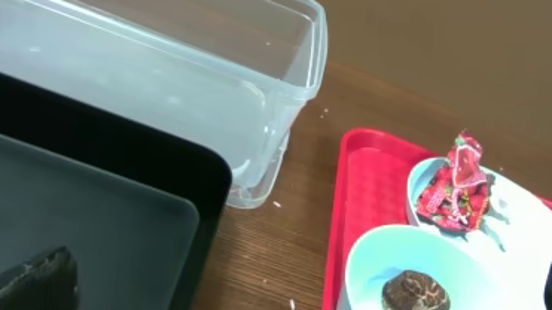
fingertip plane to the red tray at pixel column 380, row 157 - 13 inches
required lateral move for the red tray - Right
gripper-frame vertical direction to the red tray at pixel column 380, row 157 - Down
